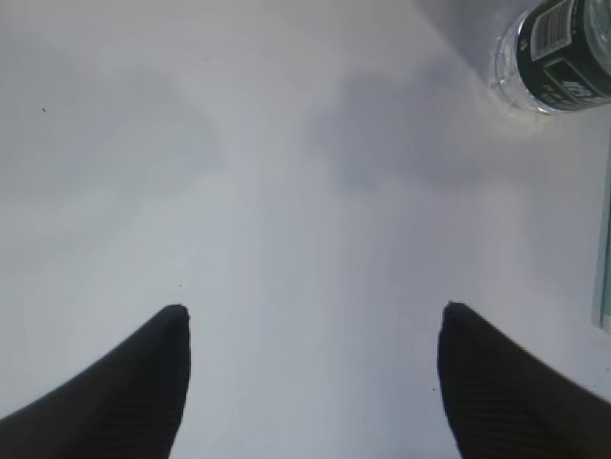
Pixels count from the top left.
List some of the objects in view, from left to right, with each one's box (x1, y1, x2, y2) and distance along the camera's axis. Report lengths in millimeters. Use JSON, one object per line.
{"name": "clear plastic bottle", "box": [491, 0, 611, 114], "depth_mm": 209}
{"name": "green strip", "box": [600, 147, 611, 322], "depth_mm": 281}

